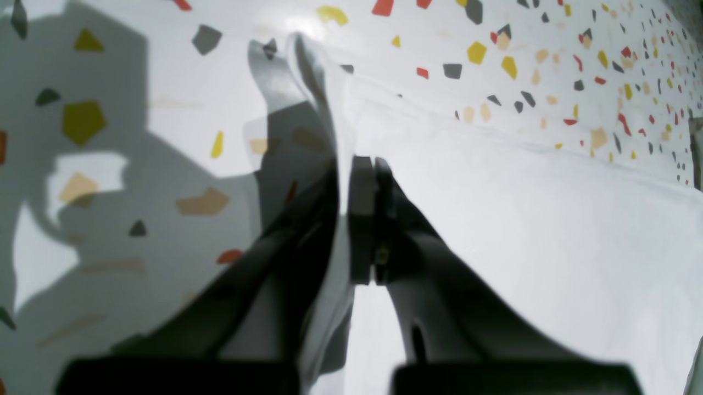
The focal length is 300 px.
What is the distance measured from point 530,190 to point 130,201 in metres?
0.179

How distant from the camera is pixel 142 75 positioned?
93 mm

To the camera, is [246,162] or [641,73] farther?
[641,73]

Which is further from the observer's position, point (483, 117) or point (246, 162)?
point (483, 117)

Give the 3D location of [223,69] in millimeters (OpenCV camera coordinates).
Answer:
(-47, -46, 103)

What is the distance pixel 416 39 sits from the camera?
13.9 cm

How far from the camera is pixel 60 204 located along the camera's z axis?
0.083 metres

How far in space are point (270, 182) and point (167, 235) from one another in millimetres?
36

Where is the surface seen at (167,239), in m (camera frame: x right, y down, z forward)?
(-0.060, 0.012, 0.093)

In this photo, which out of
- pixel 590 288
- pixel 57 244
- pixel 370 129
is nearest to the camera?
pixel 57 244

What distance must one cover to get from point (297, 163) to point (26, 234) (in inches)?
3.09

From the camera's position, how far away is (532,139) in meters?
0.168

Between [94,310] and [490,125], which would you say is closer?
[94,310]

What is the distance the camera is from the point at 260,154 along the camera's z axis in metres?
0.107

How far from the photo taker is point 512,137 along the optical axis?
16.1 centimetres

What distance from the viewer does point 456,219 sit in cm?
14.1

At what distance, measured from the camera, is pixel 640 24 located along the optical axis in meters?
0.237

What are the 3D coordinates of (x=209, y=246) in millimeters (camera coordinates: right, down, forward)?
(-49, 15, 98)

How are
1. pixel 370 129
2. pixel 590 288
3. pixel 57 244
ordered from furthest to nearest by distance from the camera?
pixel 590 288, pixel 370 129, pixel 57 244

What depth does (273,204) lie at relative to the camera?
0.354ft

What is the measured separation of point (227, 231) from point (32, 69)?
70 millimetres

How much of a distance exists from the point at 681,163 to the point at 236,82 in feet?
1.152
